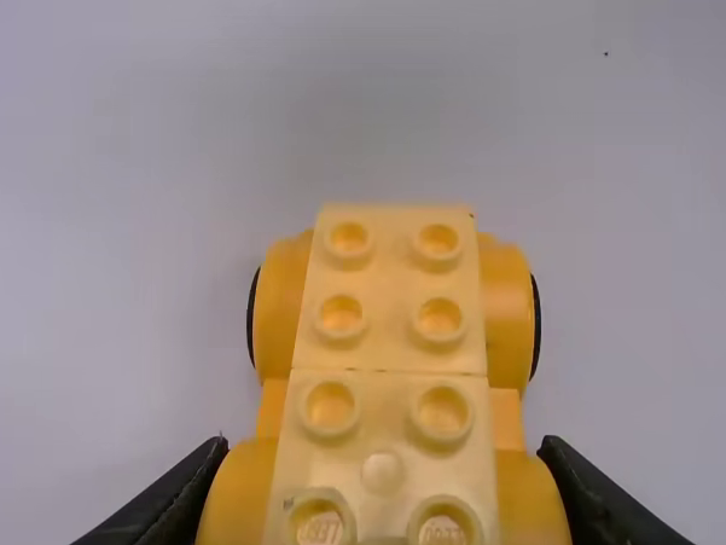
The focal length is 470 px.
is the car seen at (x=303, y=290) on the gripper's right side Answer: no
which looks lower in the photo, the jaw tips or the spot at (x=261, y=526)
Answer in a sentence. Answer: The spot at (x=261, y=526) is lower in the photo.
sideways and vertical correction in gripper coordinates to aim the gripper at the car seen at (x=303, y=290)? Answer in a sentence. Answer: In the end effector's frame, pointing the fingers straight at the car seen at (x=303, y=290) calls for a shift of 1.4cm to the left and 3.4cm up.
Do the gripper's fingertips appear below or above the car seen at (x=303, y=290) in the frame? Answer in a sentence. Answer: The gripper's fingertips appear below the car seen at (x=303, y=290) in the frame.
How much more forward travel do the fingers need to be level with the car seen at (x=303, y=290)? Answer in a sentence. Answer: Counting only the direction the gripper points, the car seen at (x=303, y=290) is ahead of the jaw tips by 1.1cm.
